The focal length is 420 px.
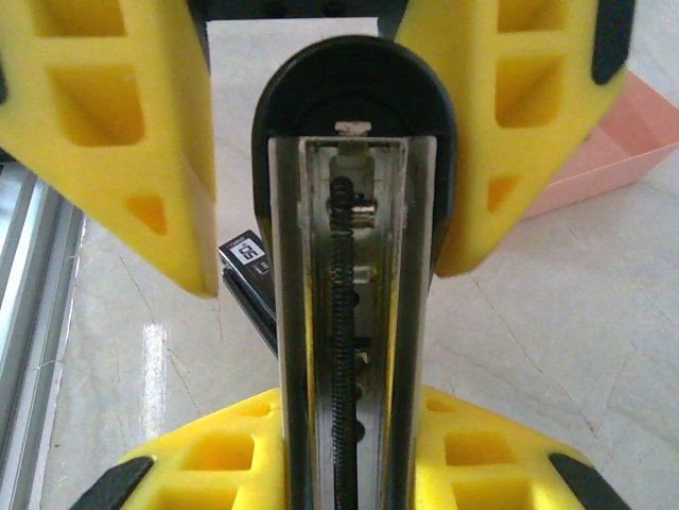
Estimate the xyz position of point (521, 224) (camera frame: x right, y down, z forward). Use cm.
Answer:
(12.8, -2.2, 28.4)

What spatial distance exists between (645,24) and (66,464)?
59.2cm

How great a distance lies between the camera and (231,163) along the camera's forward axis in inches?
12.82

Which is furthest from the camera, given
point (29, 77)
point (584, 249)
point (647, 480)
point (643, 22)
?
point (643, 22)

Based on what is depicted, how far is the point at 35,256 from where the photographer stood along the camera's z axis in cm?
28.4

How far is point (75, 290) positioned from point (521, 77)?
28.9 centimetres

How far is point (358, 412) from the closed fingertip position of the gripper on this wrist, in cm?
2.4

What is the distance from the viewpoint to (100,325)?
10.01 inches

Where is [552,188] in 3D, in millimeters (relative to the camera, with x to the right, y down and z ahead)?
(135, -42, 257)

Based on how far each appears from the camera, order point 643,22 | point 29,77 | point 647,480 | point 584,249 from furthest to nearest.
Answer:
point 643,22, point 584,249, point 647,480, point 29,77

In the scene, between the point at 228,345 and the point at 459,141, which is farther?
the point at 228,345

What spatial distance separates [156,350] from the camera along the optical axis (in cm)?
24.5

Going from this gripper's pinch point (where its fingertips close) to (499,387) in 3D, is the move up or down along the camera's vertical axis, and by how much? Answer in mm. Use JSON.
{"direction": "down", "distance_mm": 36}

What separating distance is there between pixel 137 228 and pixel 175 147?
1.3 centimetres

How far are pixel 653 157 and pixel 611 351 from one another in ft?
0.448

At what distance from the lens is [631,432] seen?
211mm

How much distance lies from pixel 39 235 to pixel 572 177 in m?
0.361

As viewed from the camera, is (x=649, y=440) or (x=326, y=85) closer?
(x=326, y=85)

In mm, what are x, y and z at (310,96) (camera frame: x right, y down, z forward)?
(-4, -24, 63)

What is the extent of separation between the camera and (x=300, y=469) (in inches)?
2.55

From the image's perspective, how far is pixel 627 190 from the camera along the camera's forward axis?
11.72 inches

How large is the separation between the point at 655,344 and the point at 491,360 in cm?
9.5

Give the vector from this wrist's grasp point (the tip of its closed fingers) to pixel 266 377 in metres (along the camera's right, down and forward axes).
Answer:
(-0.039, 0.033, 0.141)

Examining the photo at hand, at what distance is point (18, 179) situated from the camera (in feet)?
1.067

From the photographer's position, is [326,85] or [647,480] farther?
[647,480]

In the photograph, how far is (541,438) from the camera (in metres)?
0.068

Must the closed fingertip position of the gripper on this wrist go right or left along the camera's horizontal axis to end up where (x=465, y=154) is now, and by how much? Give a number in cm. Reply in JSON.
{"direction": "right", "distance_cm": 1.8}
